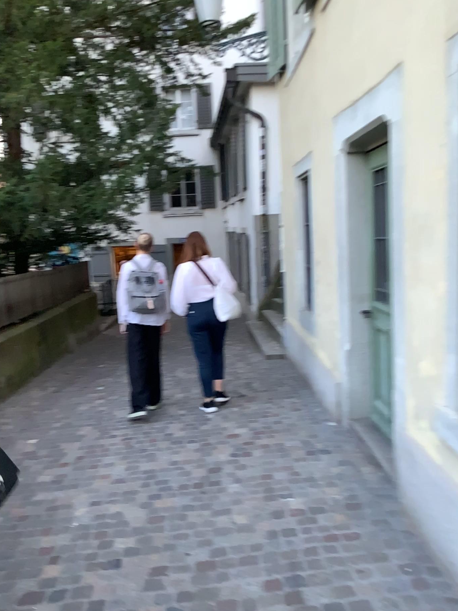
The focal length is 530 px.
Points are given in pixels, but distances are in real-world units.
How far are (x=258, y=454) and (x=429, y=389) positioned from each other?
1.64 metres

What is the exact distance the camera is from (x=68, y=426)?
482 centimetres

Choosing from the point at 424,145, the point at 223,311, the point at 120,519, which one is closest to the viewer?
the point at 424,145

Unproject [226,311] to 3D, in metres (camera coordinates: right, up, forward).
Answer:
(-0.03, -0.06, 4.83)

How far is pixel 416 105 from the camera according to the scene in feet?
7.88

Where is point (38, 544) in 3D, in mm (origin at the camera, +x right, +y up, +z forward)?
(-1019, -1278, 2839)

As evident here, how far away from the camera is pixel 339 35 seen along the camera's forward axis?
3.72m

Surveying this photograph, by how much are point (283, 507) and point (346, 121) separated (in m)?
2.48

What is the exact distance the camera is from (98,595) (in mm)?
2371

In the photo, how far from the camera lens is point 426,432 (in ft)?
8.41

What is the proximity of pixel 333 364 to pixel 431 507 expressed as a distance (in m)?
2.08

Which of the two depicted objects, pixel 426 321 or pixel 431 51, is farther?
pixel 426 321

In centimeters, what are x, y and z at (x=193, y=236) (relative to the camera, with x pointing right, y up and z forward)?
(-33, 64, 489)

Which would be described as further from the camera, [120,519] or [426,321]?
[120,519]

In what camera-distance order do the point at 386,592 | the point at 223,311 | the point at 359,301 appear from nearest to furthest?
the point at 386,592 < the point at 359,301 < the point at 223,311

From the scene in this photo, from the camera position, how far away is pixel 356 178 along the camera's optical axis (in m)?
3.73

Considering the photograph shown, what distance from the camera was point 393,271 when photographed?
11.4ft

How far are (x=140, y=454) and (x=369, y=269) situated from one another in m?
2.19

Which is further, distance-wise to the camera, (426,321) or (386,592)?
(426,321)

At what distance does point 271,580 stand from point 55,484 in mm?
1853

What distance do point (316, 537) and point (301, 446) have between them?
4.08ft

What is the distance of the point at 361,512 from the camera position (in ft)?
9.39

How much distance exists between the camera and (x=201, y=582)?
240 cm
